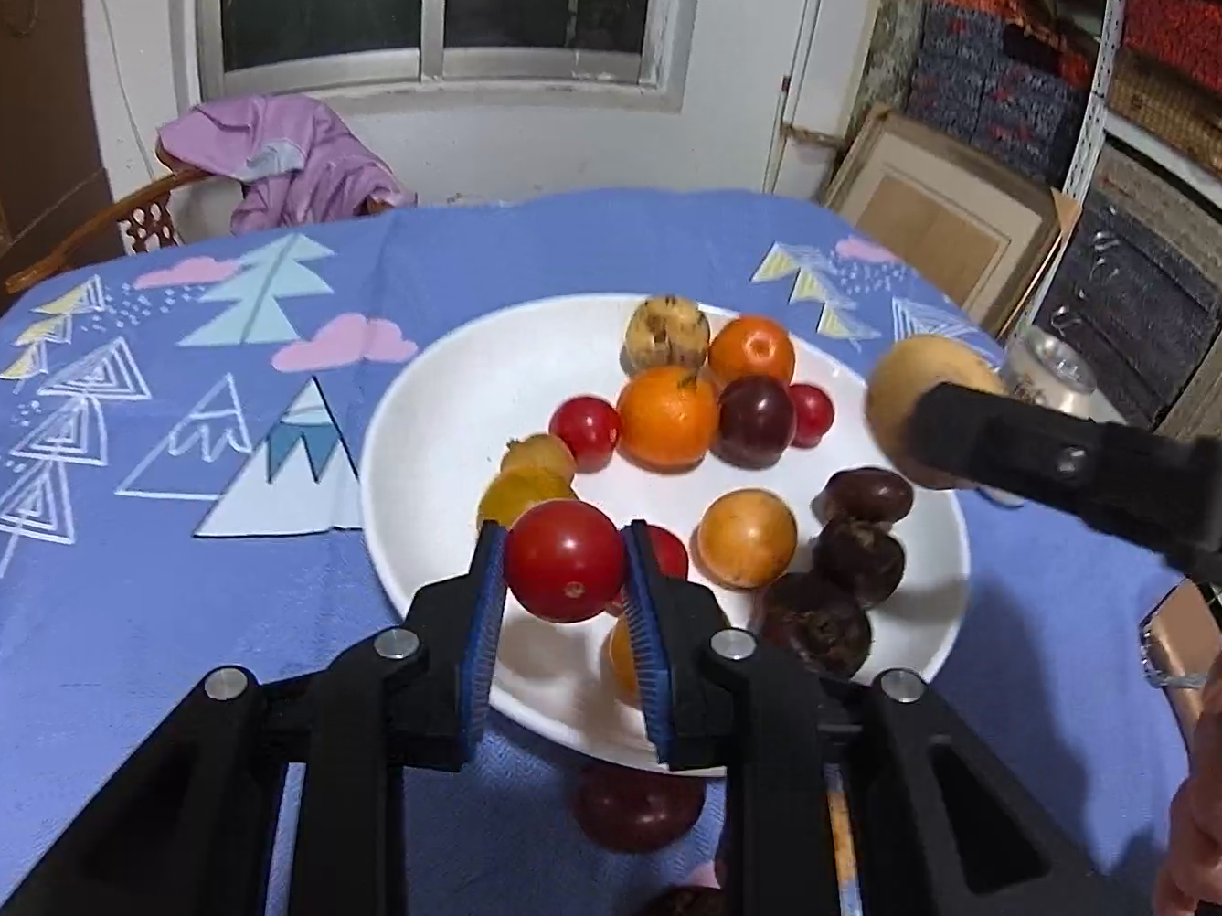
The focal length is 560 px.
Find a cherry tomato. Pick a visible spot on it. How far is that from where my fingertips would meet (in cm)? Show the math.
Where the fingertips would meet: pixel (560, 547), depth ~ 13.1 cm
Cherry tomato: pixel (562, 550), depth ~ 10.9 cm
Ahead = object depth - fingertip depth = 10.9 - 13.1 = -2.2 cm
Right of the fingertips ~ 0.1 cm
Down from the fingertips ~ -0.5 cm
Straight-line distance = sqrt(ahead**2 + right**2 + down**2) = sqrt((-2.2)**2 + 0.1**2 + (-0.5)**2) = 2.3 cm
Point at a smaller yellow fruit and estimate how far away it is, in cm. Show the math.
Pixel: (542, 452)
Edge pixels: (506, 449), (574, 460)
Apparent size = sqrt((574 - 506)**2 + (460 - 449)**2) = 69 px
Real size ~ 2.7 cm
Distance from the camera = focal length * real size / apparent size = 560 * 2.7 / 69 = 21.9 cm
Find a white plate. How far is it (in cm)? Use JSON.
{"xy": [491, 381], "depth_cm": 27.1}
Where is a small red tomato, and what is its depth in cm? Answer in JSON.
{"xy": [811, 402], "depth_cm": 25.9}
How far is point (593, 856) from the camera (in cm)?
13.3
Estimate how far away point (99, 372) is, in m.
0.276
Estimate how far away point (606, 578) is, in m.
0.111
